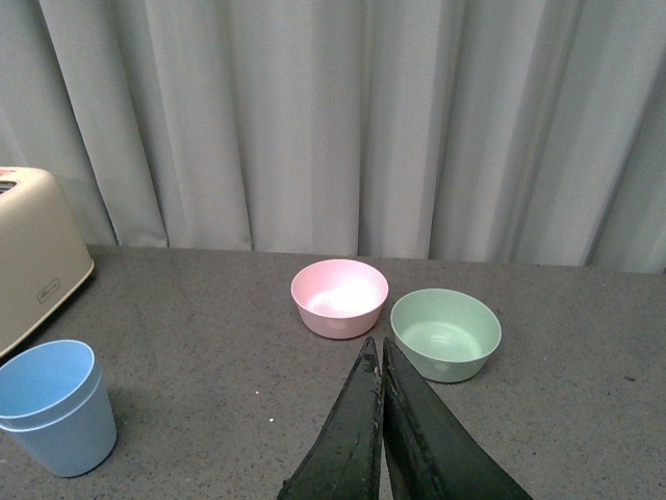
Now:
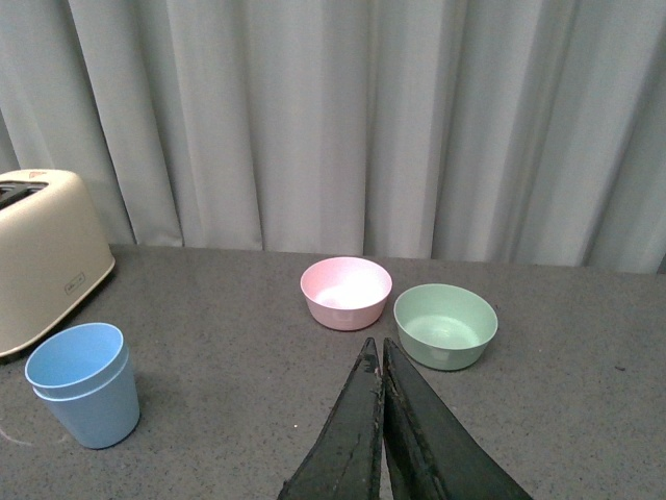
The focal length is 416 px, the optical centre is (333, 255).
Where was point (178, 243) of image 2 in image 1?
[162, 243]
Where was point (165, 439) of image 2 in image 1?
[144, 464]
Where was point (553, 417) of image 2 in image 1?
[561, 434]
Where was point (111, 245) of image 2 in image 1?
[90, 246]
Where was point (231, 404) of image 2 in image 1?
[216, 423]
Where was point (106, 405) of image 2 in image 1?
[76, 432]
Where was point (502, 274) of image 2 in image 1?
[502, 275]
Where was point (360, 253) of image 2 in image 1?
[354, 253]
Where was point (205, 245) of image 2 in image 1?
[191, 245]
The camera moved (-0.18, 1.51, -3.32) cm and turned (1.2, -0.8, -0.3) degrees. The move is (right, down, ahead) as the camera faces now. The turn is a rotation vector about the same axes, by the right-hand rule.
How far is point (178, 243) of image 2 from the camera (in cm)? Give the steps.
In image 1: (162, 243)
Lens distortion: small
Corrected for the turn = (162, 243) rotated by (-1.2, 0.8, 0.3) degrees = (169, 251)
Parallax in x = 169 - 178 = -9 px, too small to triangulate
Depth by eye ≈ 73.2 cm
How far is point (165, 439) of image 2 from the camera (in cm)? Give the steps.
In image 1: (144, 464)
Lens distortion: small
Corrected for the turn = (144, 464) rotated by (-1.2, 0.8, 0.3) degrees = (148, 473)
Parallax in y = 473 - 439 = 34 px
Pixels from centre = 473 - 255 = 218 px
Depth = (focal length · move down - pixels from centre · move ahead) / parallax = (416 · 1.51 - 218 · (-3.32)) / 34 = (628.16 - (-723.76)) / 34 = 1351.92 / 34 = 39.8 cm
